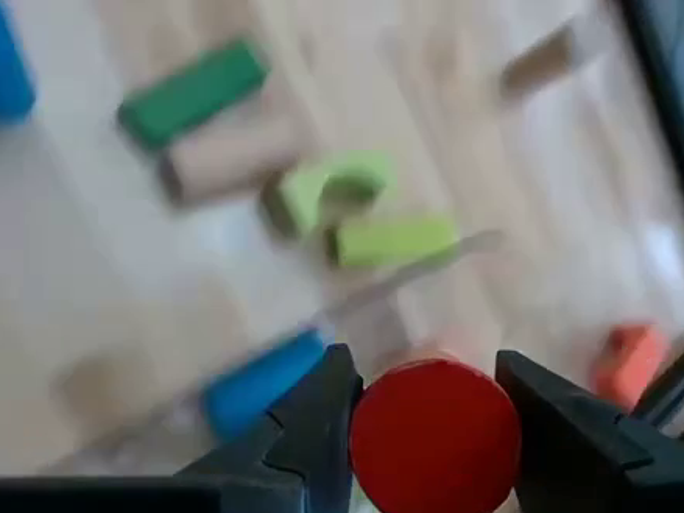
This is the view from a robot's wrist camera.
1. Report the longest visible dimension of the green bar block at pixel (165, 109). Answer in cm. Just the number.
7.3
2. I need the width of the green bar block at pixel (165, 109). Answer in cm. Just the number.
2.5
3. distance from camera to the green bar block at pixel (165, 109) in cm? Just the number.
23.9
